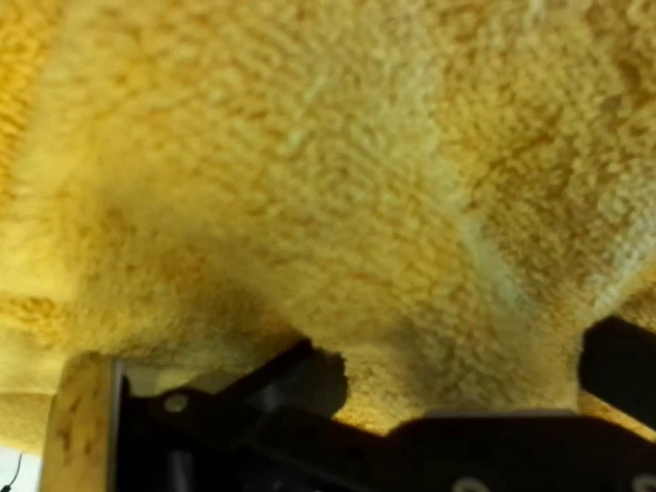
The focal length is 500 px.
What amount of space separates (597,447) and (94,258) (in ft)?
0.346

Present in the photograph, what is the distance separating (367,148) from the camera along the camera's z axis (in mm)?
99

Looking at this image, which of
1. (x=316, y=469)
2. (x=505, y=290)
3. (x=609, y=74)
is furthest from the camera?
(x=505, y=290)

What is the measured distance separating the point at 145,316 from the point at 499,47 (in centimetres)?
9.6

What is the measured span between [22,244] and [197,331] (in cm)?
4.1

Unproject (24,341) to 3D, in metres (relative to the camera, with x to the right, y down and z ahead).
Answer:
(-0.068, 0.021, 0.116)

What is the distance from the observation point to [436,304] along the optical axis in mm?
113

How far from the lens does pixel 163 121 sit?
3.73 inches

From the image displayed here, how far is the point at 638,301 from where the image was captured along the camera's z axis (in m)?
0.124

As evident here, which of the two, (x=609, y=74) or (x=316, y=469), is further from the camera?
(x=609, y=74)

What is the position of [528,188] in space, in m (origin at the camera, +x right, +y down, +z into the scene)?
(0.045, -0.013, 0.110)

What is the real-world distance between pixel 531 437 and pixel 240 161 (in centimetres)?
7.4

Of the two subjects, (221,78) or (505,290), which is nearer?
(221,78)

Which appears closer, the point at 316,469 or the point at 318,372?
the point at 316,469

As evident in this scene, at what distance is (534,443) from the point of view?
0.085 m

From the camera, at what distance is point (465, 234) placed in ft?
0.363

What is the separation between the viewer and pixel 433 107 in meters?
0.101

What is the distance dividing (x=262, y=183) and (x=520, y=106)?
0.181 feet

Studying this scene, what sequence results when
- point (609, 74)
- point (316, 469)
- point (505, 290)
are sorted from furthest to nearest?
point (505, 290), point (609, 74), point (316, 469)

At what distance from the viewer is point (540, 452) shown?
0.083 metres

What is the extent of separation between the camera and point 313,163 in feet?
0.326

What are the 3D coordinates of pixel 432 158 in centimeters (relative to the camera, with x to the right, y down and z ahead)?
(2.2, -1.9, 10.4)
